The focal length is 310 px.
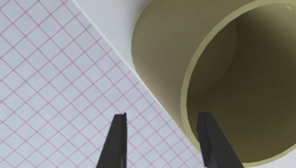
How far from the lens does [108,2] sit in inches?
8.70

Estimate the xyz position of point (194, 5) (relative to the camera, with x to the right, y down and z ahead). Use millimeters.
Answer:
(25, -42, 171)

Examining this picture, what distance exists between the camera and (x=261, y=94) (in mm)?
215

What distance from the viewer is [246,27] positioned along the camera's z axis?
0.770 ft

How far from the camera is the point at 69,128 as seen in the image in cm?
116.8

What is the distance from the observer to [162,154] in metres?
1.324

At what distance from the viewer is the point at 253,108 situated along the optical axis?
21.2 centimetres

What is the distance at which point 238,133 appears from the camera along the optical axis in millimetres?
198

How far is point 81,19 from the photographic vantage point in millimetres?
1050

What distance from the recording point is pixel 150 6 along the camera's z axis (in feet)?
0.728
